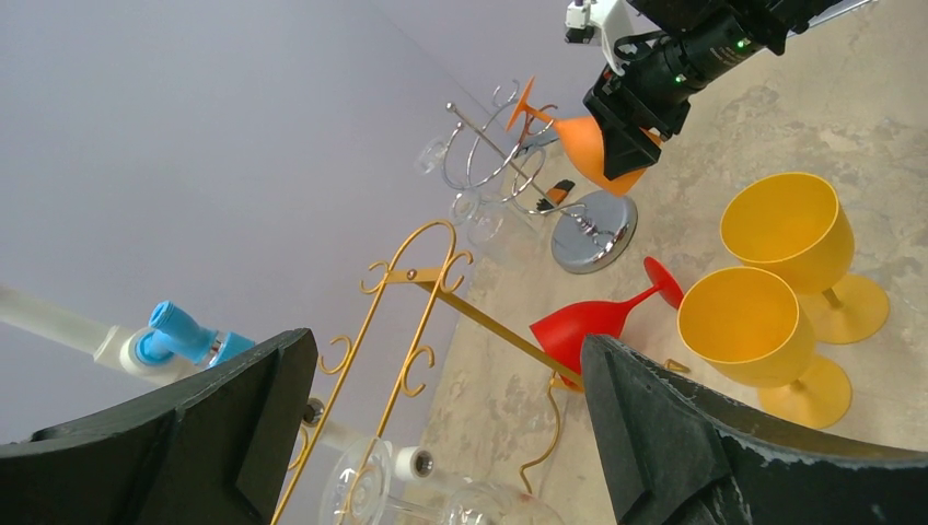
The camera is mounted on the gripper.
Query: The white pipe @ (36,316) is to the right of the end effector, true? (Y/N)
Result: N
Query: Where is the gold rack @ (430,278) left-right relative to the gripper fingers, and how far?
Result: 2.3 cm left
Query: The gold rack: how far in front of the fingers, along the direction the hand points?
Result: about 15.6 cm
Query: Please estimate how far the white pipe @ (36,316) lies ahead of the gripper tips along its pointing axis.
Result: about 13.2 cm
